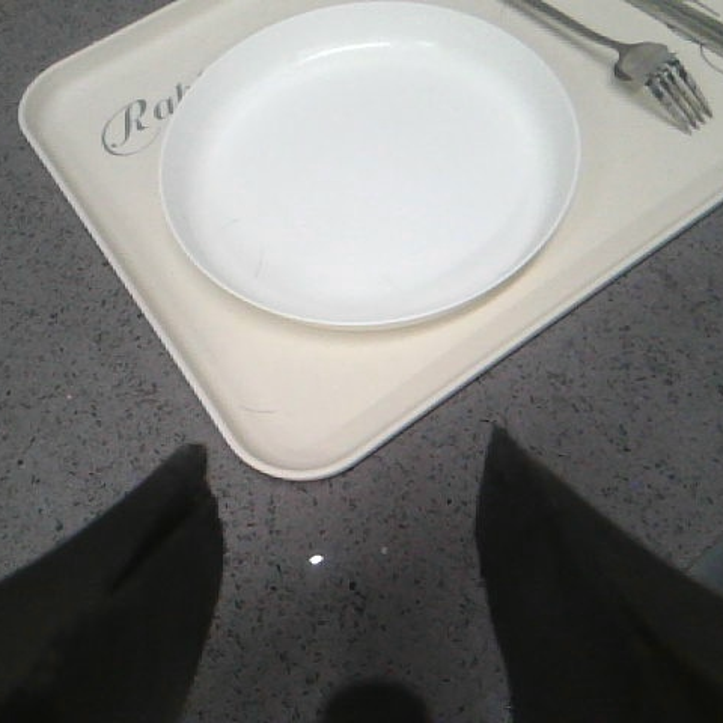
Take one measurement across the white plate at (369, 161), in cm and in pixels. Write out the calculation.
Real size: about 18.1 cm
Edge pixels: (161, 164), (577, 164)
Apparent size = 577 - 161 = 416 px
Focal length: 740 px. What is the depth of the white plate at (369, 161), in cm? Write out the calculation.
Distance from the camera = focal length * real size / apparent size = 740 * 18.1 / 416 = 32.2 cm
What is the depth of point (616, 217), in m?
0.315
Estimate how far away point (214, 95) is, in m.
0.354
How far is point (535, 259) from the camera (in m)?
0.308
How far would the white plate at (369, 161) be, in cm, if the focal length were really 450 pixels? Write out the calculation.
Distance from the camera = focal length * real size / apparent size = 450 * 18.1 / 416 = 19.6 cm
